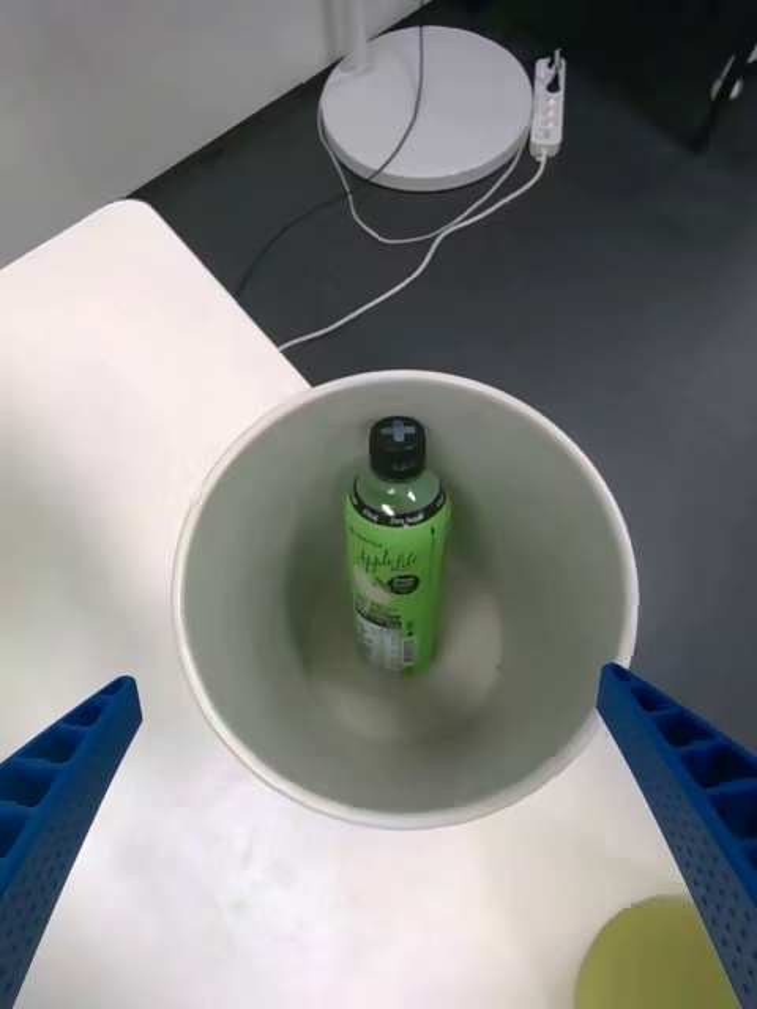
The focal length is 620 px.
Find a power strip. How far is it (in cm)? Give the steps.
Pixel: (549, 100)
Endpoints: (534, 104), (564, 106)
Apparent span = √((564 - 534)² + (106 - 104)²) = 30 px
Actual span ≈ 7.9 cm
Depth = focal length · actual span / apparent span = 620 · 7.9 / 30 = 163.3 cm
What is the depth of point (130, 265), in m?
0.633
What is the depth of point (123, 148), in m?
1.542
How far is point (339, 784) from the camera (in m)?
0.287
